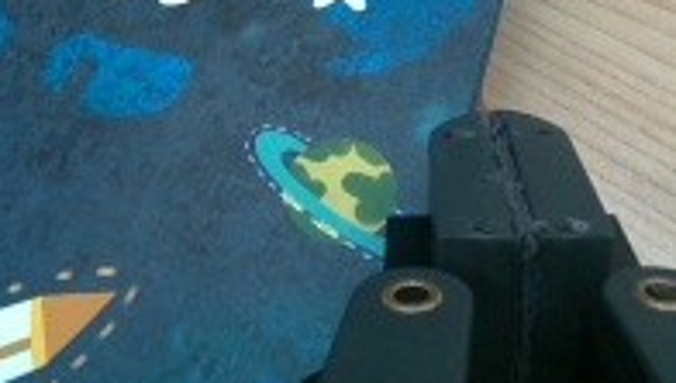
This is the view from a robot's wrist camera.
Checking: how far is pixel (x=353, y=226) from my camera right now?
It's roughly 10.6 cm from the lens.

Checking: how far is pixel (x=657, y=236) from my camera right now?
It's roughly 12.9 cm from the lens.

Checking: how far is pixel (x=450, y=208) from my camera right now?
It's roughly 8.0 cm from the lens.

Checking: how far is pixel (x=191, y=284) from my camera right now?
It's roughly 10.5 cm from the lens.

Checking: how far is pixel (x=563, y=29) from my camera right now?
It's roughly 14.9 cm from the lens.

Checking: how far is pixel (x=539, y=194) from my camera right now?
It's roughly 8.0 cm from the lens.

